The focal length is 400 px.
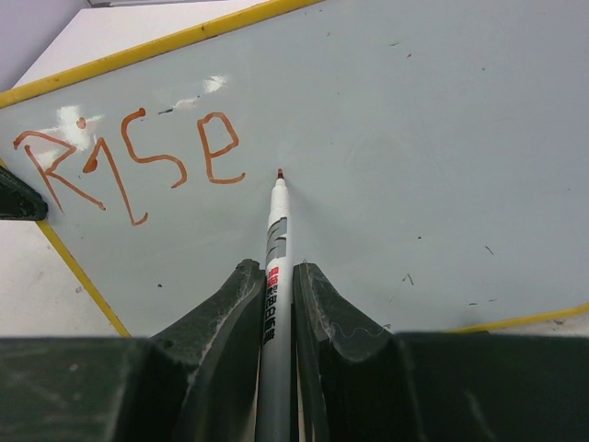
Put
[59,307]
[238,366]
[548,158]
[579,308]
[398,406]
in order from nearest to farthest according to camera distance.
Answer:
[398,406] < [238,366] < [548,158] < [579,308] < [59,307]

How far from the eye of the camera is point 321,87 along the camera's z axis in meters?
0.175

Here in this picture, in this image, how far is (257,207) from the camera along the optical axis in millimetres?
208

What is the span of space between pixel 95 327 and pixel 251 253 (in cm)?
21.3

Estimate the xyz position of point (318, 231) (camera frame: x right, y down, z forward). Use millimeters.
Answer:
(13, 6, 215)

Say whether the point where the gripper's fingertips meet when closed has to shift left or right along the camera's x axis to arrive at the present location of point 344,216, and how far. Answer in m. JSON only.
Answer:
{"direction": "right", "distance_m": 0.032}

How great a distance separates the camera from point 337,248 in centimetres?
22.1

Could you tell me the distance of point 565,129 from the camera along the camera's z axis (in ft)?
0.599

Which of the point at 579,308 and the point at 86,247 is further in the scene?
the point at 579,308

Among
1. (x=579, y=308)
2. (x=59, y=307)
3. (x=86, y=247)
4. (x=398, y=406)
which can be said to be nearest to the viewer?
(x=398, y=406)

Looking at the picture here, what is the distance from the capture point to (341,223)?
0.212 meters

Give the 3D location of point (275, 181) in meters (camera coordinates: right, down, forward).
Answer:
(-0.009, -0.019, 0.198)

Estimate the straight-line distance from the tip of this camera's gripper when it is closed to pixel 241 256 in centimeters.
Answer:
8.1

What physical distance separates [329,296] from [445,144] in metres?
0.118

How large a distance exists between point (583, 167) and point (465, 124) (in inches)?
2.56

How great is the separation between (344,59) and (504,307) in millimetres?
177

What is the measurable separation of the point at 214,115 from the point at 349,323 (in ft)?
0.425

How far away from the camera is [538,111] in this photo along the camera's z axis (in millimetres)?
178

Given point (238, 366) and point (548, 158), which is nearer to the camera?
point (238, 366)

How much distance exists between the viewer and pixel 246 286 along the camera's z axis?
11.1cm

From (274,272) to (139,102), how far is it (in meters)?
0.106

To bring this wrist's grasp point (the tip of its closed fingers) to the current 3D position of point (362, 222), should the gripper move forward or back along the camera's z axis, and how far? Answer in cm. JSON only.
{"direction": "forward", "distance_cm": 6.2}

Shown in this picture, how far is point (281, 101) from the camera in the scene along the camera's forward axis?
179 millimetres

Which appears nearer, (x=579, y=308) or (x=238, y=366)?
(x=238, y=366)

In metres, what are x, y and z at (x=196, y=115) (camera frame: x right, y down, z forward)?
(-0.045, -0.049, 0.183)

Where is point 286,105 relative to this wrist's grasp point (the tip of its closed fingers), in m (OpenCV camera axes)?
(0.002, -0.070, 0.030)

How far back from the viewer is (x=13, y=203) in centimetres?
20.0
